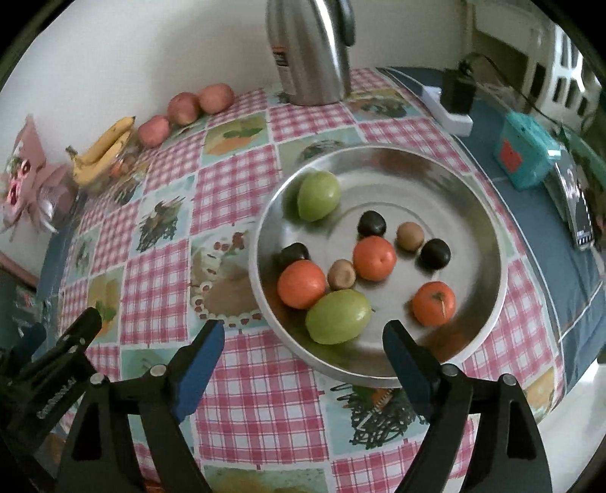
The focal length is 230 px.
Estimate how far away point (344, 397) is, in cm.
16.2
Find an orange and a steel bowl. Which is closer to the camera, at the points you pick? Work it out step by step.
Orange: at (302, 283), depth ≈ 17.6 cm
Steel bowl: at (405, 185), depth ≈ 23.0 cm
Depths: 17.6 < 23.0
Closer to the camera: orange
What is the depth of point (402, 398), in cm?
15.1
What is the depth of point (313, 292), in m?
0.17
